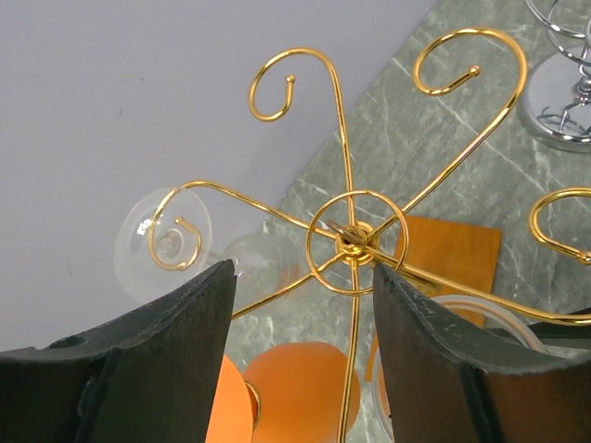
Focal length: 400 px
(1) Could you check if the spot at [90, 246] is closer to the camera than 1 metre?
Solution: yes
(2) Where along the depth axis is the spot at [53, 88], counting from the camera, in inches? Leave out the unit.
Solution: 13.6
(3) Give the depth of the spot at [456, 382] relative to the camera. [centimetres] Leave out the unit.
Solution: 5.9
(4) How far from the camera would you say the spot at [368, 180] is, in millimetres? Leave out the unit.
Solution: 571
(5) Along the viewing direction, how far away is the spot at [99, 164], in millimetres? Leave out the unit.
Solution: 412
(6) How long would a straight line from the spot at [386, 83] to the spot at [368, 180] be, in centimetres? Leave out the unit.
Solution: 16.3
